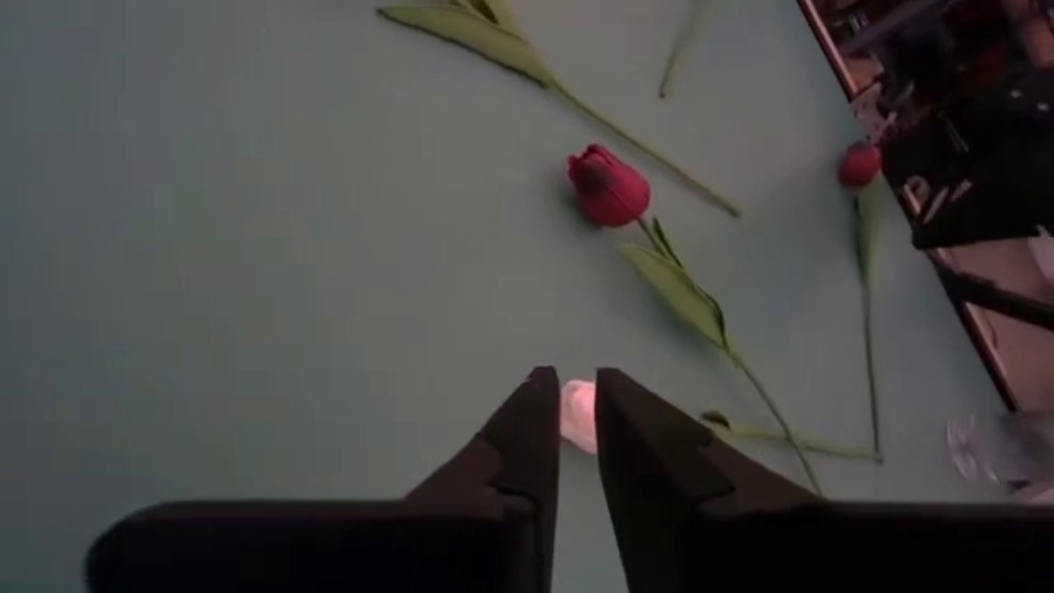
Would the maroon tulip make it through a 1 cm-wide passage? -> No.
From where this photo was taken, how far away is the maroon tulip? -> Around 26.8 cm.
